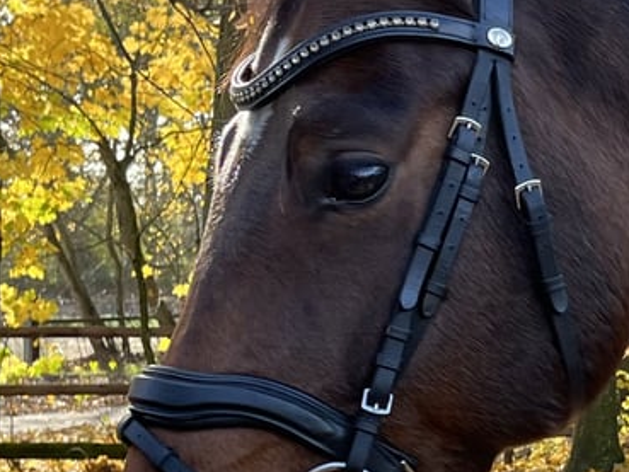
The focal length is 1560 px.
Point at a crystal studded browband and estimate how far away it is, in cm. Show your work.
Position in the image: (353, 36)
Opposite edges: (230, 77), (510, 33)
Span in the image = sqrt((510 - 230)^2 + (77 - 33)^2) = 283 px
Real span: about 22.0 cm
Depth = focal length * real span / span in the image = 1560 * 22.0 / 283 = 121.3 cm
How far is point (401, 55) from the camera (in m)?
1.215
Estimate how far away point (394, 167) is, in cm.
119.7
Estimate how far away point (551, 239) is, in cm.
121.6
